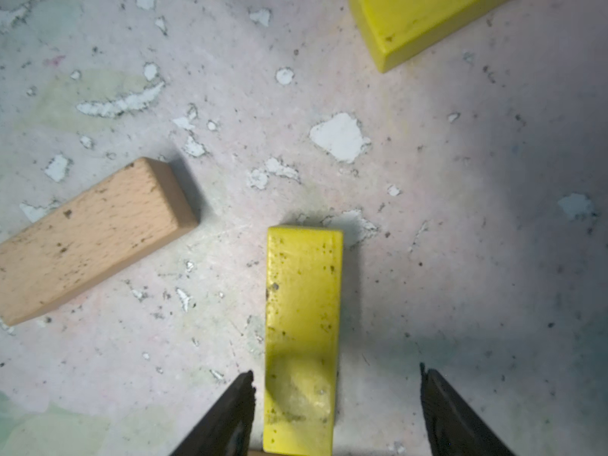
1. Could you estimate how far the spot at pixel (217, 439) is from the camera, in centimetres?
It's roughly 6.8 centimeters from the lens.
2. Give me the direct distance from the spot at pixel (371, 152) to the spot at pixel (67, 57). Answer in centimetres.
The distance is about 13.8 centimeters.
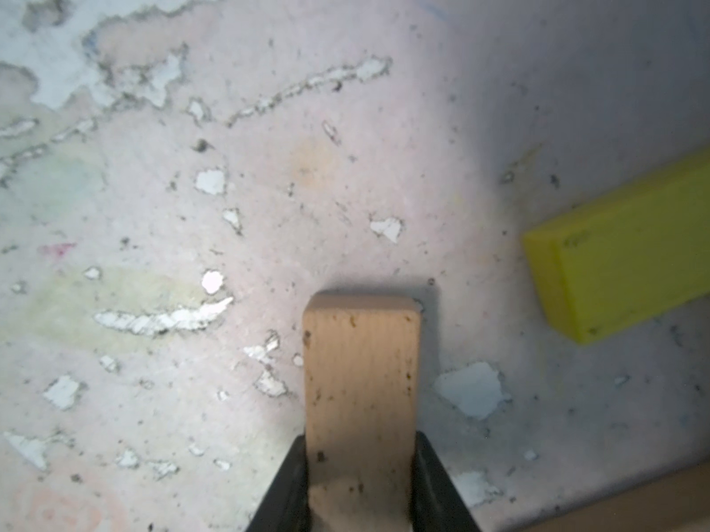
3. Could you estimate how far the spot at pixel (415, 108) is from the camera, in centimetres?
It's roughly 7.9 centimeters from the lens.
4. Give me the direct distance from the spot at pixel (645, 249) to the spot at pixel (221, 76). Answer in centimetres.
The distance is about 11.0 centimeters.
